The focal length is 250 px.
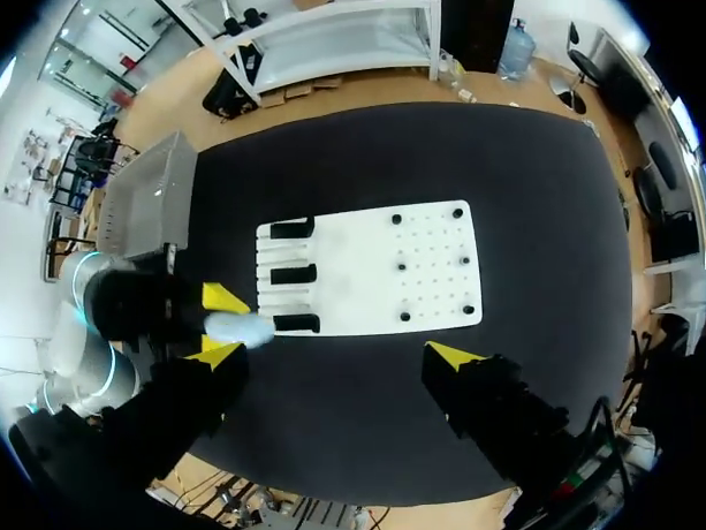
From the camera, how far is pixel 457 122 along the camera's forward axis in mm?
305

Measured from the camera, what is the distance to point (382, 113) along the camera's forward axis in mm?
328

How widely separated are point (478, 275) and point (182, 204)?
489 mm

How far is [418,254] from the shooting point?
29.3 cm

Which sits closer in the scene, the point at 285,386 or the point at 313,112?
the point at 285,386

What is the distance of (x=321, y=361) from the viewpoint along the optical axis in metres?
0.305

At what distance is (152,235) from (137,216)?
0.113 m

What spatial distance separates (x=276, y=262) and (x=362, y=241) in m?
0.120

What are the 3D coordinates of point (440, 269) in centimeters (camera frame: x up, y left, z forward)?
(-0.5, -10.7, 28.7)

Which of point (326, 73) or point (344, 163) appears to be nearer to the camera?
point (344, 163)

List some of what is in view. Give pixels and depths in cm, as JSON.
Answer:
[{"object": "case", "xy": [244, 328], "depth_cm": 16.4}]

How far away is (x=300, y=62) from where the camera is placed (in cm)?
111.5

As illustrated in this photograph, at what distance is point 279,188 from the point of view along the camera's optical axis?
0.343m

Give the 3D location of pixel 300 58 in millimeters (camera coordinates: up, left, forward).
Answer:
(1333, 324, 1118)

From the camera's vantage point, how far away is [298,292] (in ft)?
1.033

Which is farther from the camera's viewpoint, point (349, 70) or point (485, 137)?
point (349, 70)

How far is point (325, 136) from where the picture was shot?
13.40 inches

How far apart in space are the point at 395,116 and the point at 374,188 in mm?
132
